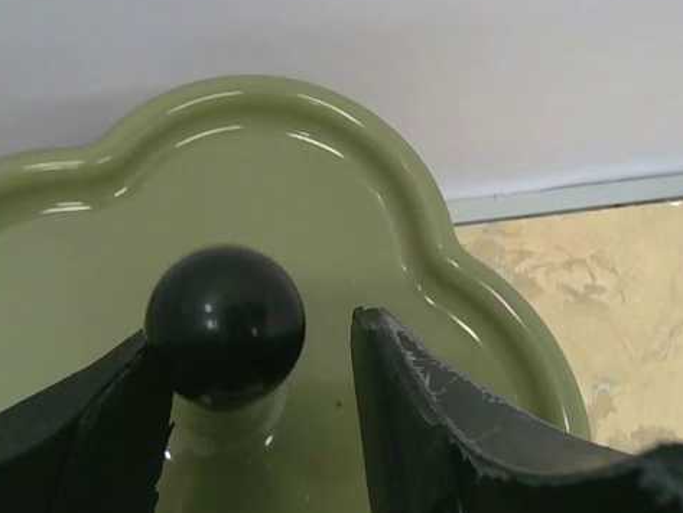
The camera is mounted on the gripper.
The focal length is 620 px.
**Give the depth of the black knob relative to the camera. Answer in centimeters. Digits only.**
10.7

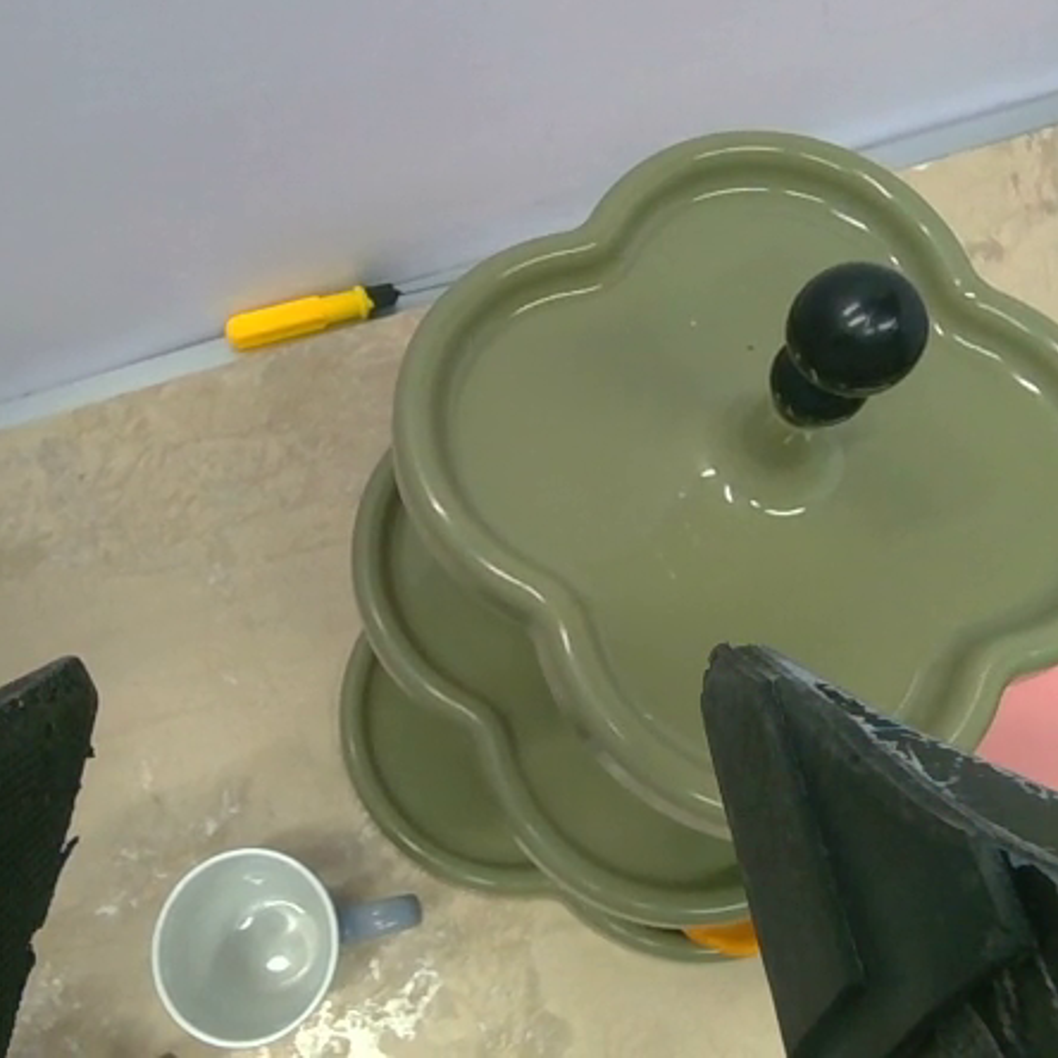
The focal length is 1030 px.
**Give the depth of the black knob relative to the camera. Answer in centimeters. Digits only.**
21.8

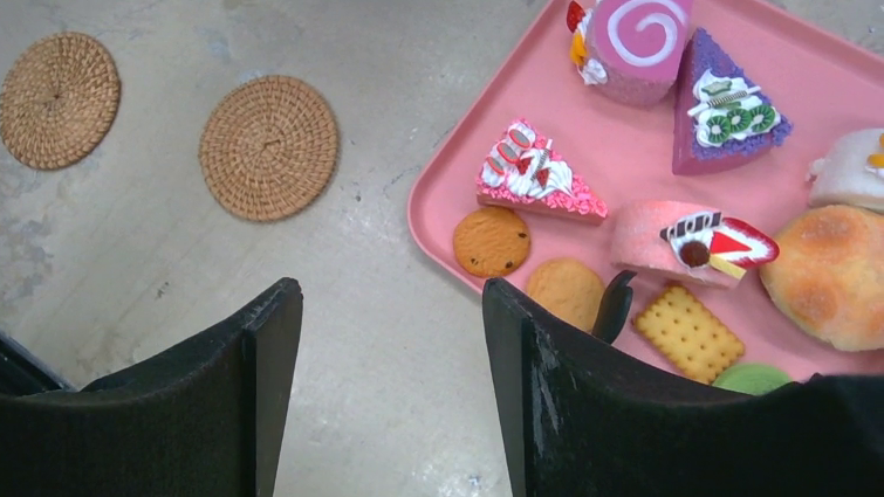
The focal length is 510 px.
**Give the depth of the purple pastry relative to the camera. Answer in centimeters. Digits only.**
24.3

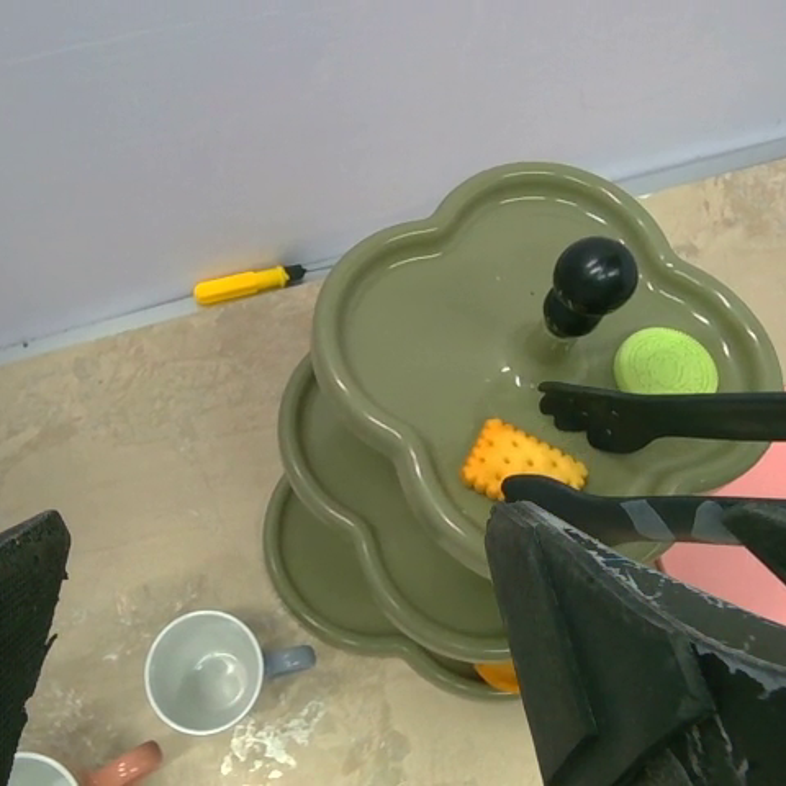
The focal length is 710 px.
**Give the depth of the black knob relative to the camera. Answer in centimeters. Digits only.**
25.1

